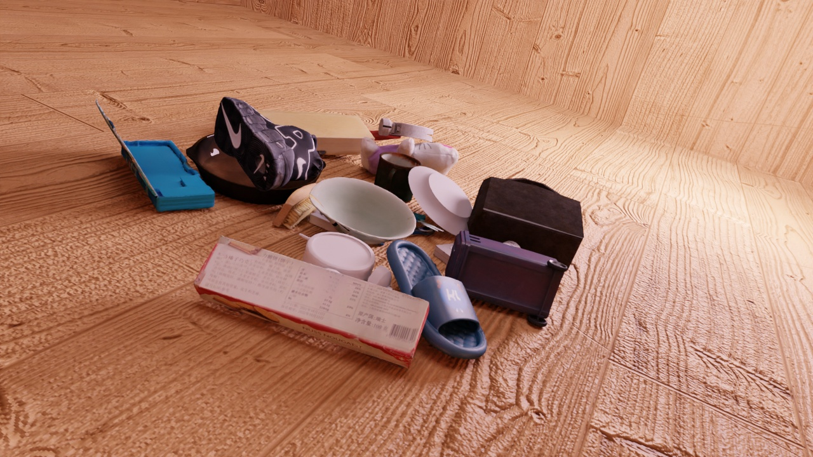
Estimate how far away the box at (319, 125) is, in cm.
136.5
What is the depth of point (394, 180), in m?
1.107
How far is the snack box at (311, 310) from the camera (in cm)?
69.6
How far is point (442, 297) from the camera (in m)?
0.746
